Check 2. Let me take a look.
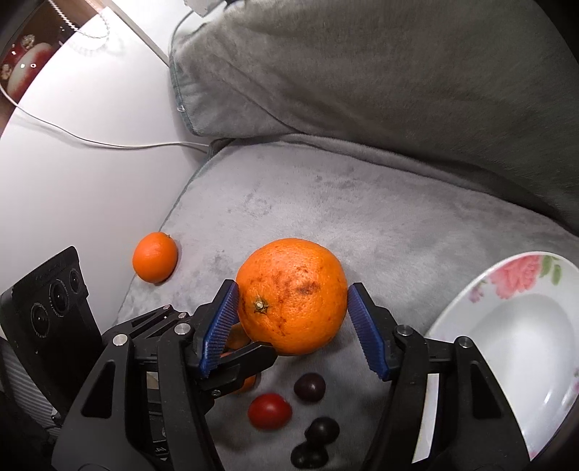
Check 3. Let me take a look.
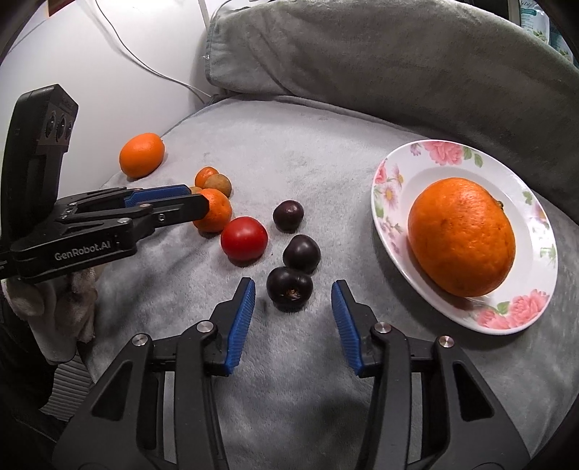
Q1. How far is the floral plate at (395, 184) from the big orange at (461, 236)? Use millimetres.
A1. 87

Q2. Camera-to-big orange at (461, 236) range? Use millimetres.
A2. 76

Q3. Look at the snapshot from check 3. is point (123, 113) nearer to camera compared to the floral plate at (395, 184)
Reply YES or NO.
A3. NO

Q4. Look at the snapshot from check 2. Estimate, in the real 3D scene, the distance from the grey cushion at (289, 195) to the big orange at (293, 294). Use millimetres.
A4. 147

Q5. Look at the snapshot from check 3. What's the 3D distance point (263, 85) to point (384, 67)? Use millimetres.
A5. 225

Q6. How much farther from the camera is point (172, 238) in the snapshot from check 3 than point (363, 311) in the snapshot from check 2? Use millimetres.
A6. 90

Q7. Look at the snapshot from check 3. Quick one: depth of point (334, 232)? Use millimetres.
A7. 163

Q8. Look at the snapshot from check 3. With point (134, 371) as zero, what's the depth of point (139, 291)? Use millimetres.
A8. 105

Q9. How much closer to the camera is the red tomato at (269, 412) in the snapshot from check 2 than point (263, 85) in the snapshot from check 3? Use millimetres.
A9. 223

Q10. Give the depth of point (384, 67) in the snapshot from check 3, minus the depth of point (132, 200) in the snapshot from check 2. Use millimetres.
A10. -113

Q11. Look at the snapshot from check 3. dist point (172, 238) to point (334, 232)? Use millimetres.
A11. 140

